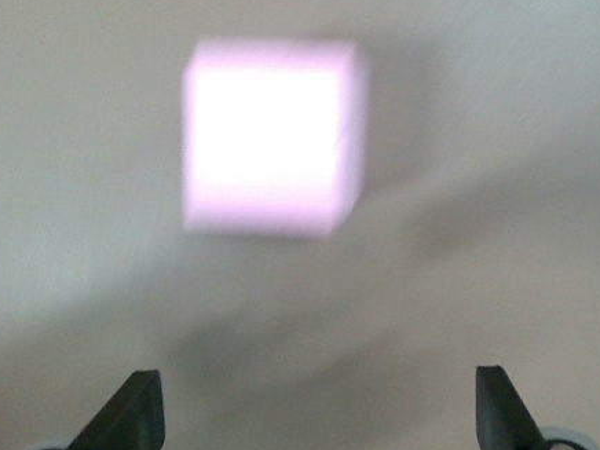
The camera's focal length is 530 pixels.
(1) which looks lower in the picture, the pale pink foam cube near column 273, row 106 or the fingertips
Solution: The fingertips
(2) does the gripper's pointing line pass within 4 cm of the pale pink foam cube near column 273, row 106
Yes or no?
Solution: No
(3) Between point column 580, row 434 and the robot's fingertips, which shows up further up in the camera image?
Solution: The robot's fingertips
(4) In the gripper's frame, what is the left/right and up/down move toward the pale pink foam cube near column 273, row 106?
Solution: Left by 0.019 m, up by 0.083 m
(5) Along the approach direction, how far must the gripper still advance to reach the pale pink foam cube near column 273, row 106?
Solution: 0.037 m
